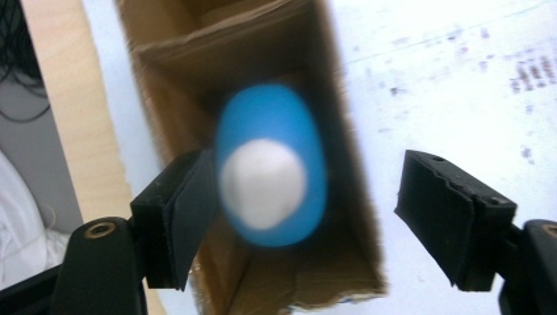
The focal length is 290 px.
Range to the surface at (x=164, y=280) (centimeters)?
It's about 7.3 centimeters away.
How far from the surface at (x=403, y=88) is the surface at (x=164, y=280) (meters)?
That's roughly 0.285 meters.
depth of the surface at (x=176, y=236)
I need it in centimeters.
About 7.3 centimeters.
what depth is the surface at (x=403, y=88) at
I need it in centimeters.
It's 28.8 centimeters away.
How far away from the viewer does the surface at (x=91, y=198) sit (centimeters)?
Maybe 34.6 centimeters.
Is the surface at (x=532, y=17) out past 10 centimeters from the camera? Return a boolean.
true
